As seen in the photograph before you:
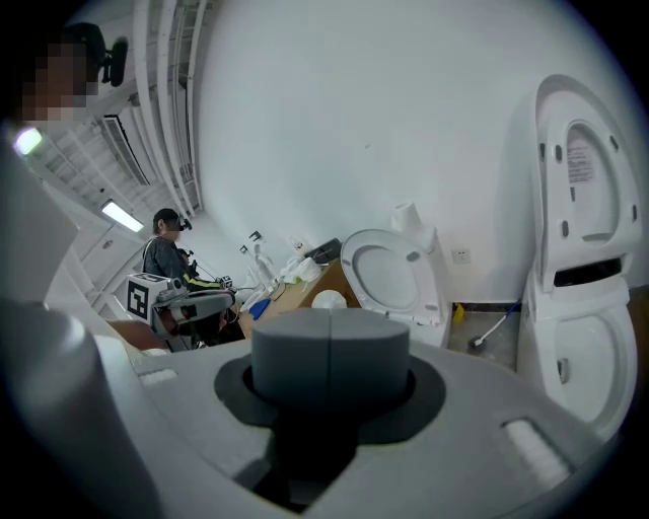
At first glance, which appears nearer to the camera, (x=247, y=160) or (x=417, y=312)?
(x=417, y=312)

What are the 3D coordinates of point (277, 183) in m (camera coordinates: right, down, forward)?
(-0.365, -0.525, 1.047)

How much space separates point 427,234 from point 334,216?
1.988 ft

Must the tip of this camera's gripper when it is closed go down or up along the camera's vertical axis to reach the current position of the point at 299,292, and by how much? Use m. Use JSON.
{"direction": "down", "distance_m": 0.157}

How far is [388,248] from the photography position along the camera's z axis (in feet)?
1.465

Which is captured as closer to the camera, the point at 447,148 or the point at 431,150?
the point at 447,148

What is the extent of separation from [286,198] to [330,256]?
1.881ft

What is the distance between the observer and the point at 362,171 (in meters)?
0.642

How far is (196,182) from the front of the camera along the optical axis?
210.3 cm

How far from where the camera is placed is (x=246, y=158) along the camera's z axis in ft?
3.444

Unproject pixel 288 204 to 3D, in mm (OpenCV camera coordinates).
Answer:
(-293, -389, 1126)

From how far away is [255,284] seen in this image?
7.291ft

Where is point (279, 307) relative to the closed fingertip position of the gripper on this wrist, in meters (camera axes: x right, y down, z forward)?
(-0.265, 0.252, 0.727)

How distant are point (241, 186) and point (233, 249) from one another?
8.700 feet

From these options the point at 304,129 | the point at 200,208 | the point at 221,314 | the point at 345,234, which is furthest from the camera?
the point at 200,208

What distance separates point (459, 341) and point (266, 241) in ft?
6.861

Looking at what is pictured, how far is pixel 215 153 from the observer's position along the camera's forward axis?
128.7 centimetres

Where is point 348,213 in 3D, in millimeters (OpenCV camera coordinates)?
(124, -237, 851)

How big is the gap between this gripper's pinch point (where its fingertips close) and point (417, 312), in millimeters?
559

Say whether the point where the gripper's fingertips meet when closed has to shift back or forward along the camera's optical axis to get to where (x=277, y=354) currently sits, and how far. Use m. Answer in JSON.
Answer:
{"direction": "back", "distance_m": 0.054}

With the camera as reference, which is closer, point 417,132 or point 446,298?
point 417,132

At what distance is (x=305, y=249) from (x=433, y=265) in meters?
0.965

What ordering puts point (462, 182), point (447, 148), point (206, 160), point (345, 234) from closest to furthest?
point (447, 148), point (462, 182), point (345, 234), point (206, 160)

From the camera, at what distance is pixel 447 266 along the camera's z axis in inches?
26.08

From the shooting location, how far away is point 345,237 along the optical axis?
993 millimetres

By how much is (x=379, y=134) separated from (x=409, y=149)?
0.129m

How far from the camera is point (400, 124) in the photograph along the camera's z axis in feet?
1.395
